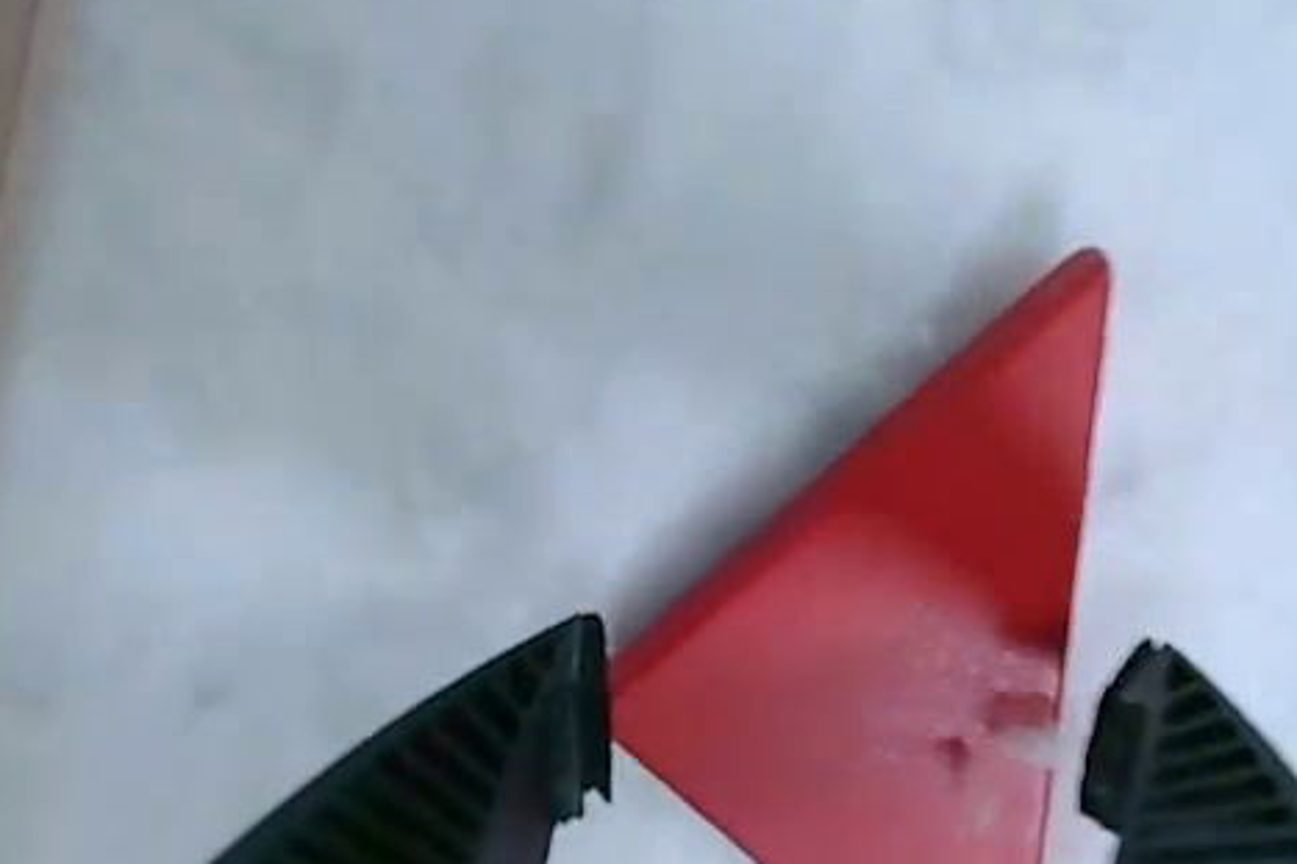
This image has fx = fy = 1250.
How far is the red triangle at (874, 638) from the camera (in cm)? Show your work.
Physical span ≈ 3.9 cm
Edge pixels: (668, 613), (1062, 661)
Apparent span = sqrt((1062 - 668)^2 + (661 - 613)^2) = 397 px
Distance = focal length * physical span / apparent span = 1250 * 3.9 / 397 = 12.3 cm
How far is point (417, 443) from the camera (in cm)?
12.4
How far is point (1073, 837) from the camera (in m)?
0.138
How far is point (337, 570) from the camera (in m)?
0.129
